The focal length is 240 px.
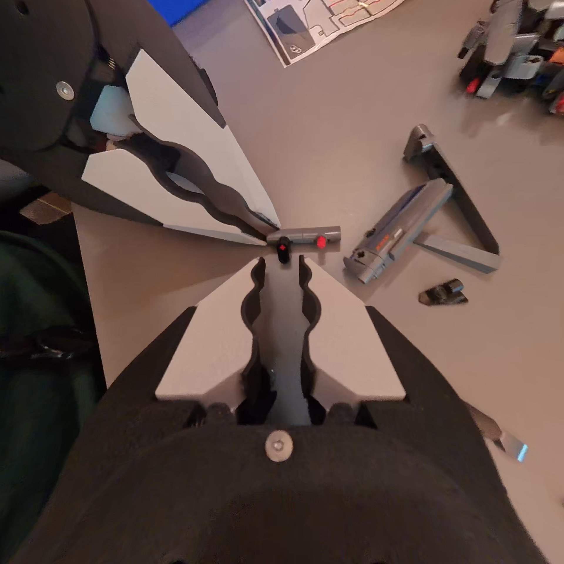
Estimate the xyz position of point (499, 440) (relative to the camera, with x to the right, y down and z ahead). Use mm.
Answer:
(104, 76, 113)

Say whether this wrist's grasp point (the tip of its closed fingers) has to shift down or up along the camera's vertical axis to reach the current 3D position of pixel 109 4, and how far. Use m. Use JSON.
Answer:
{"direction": "up", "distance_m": 0.090}

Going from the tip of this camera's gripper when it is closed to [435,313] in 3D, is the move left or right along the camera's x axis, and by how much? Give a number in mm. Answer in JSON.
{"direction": "right", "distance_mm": 88}

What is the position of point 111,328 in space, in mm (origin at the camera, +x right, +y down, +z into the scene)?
(-127, 34, 176)

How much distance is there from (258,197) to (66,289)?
7.13 inches

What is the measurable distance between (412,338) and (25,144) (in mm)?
210

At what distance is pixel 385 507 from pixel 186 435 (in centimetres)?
4.0

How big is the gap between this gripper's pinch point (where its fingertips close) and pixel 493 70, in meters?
0.185

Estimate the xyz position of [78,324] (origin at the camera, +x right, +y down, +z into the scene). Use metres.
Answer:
(-0.158, 0.033, 0.183)

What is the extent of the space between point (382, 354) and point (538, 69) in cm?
20.7

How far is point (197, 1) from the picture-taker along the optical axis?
0.238 meters

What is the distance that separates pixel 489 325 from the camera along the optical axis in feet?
0.424

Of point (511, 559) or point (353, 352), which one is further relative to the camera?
point (353, 352)

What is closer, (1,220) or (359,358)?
(359,358)

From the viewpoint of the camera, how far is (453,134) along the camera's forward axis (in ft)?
0.520

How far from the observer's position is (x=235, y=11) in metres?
0.231

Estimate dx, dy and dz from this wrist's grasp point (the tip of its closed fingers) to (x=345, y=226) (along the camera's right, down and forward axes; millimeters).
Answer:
(42, -22, 7)

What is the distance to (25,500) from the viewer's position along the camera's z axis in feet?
0.446

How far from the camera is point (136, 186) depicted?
122 millimetres

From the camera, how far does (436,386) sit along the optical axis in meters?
0.065

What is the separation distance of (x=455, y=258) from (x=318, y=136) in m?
0.128

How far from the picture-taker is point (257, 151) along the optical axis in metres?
0.188

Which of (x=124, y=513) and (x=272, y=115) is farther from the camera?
(x=272, y=115)

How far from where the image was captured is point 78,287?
0.205 m

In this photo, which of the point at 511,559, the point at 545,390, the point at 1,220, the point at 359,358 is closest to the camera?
the point at 511,559

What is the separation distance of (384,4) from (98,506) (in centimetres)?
33.1

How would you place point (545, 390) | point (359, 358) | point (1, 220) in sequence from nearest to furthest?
point (359, 358)
point (545, 390)
point (1, 220)
